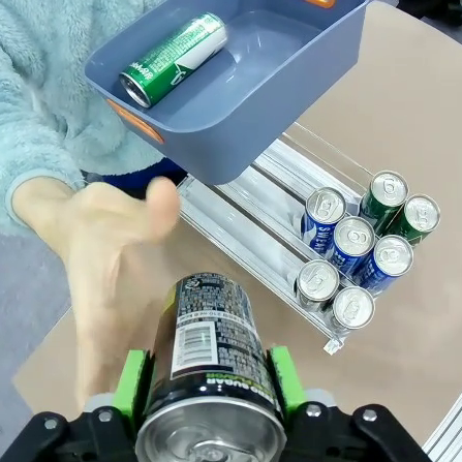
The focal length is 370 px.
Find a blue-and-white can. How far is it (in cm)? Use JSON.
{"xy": [325, 206], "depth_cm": 45.2}
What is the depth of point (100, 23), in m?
0.431
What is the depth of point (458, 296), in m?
0.510
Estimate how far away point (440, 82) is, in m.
0.614
